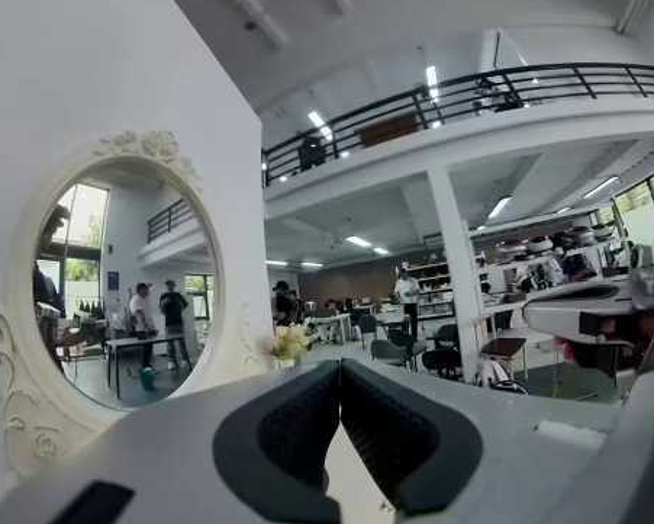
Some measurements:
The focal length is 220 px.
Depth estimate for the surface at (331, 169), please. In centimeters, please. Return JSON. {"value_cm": 266.3}
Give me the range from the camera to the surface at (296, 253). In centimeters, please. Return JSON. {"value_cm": 492.3}
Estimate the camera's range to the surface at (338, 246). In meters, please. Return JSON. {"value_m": 4.877}
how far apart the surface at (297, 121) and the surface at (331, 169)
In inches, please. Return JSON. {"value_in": 91.3}
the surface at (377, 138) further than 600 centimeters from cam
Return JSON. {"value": false}
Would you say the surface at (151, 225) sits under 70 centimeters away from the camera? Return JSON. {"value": true}
